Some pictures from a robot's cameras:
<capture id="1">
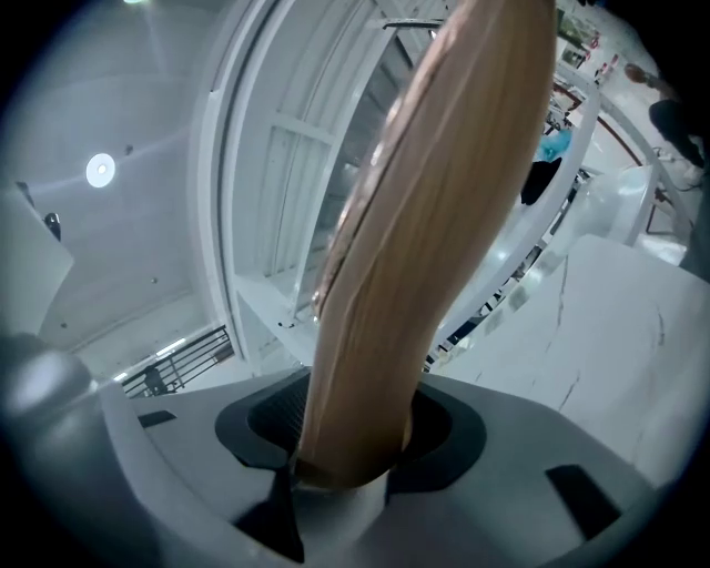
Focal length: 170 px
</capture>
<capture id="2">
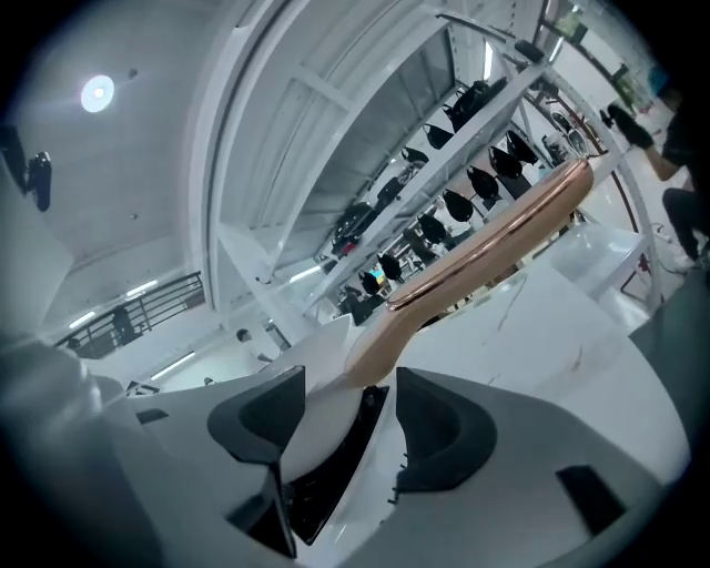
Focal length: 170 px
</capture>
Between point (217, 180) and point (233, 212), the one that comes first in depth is point (217, 180).
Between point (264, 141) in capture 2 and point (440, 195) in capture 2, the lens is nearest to point (440, 195) in capture 2.
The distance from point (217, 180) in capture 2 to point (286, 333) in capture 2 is 1.56 meters.
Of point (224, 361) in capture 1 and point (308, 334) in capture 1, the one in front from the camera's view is point (308, 334) in capture 1.
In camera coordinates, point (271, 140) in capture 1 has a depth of 1.20 meters.
